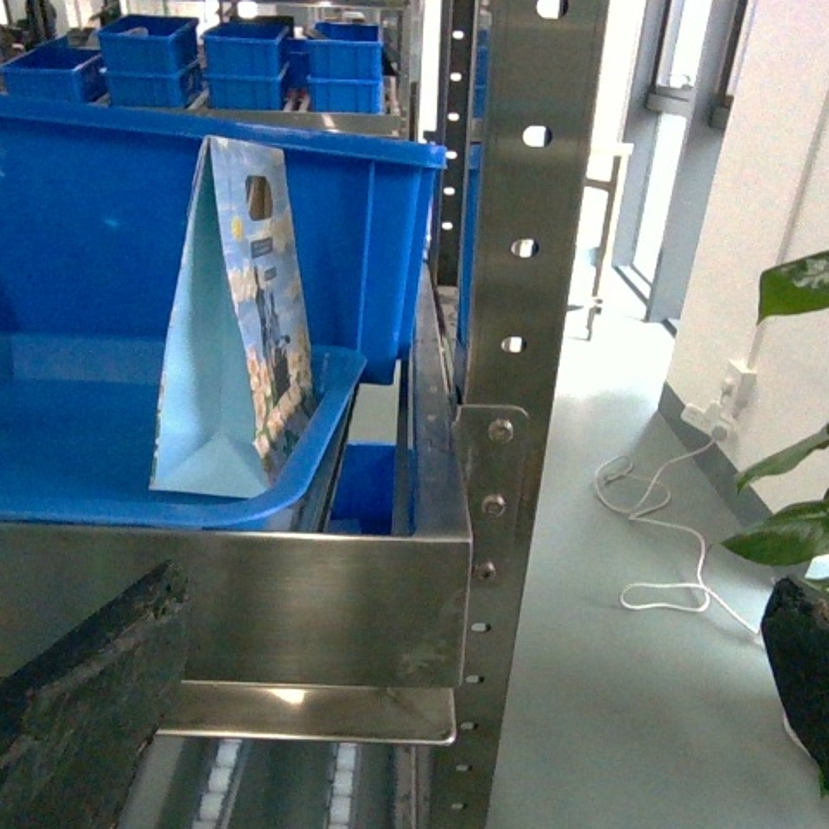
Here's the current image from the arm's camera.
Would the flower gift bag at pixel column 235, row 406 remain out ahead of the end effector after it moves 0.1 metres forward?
yes

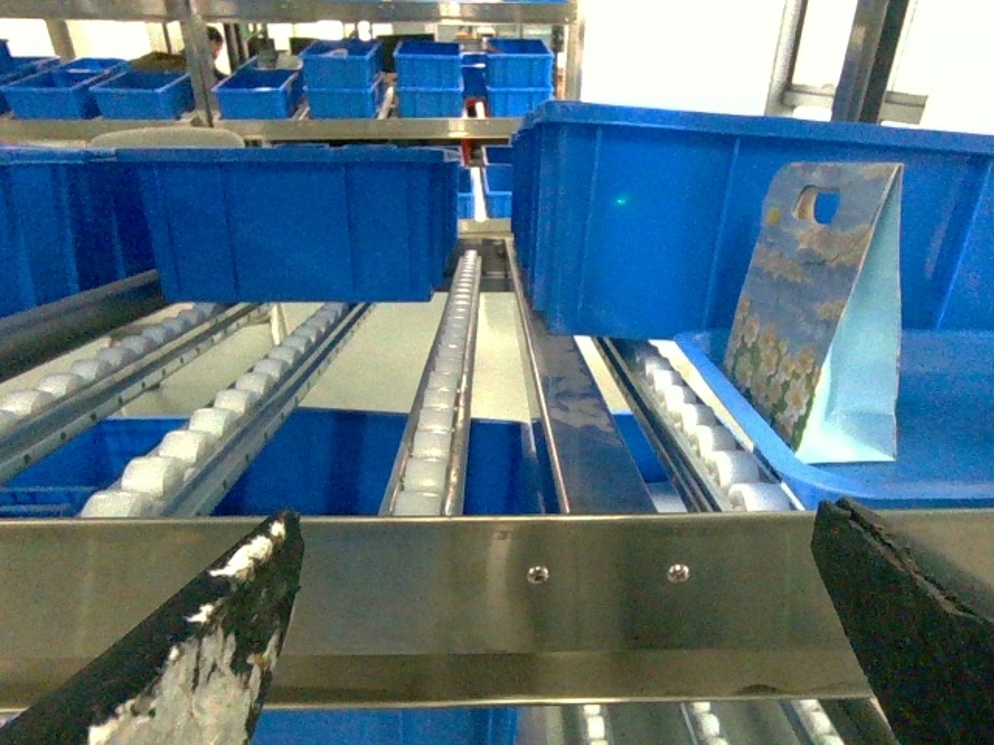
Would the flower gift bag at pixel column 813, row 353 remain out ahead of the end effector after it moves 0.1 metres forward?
yes

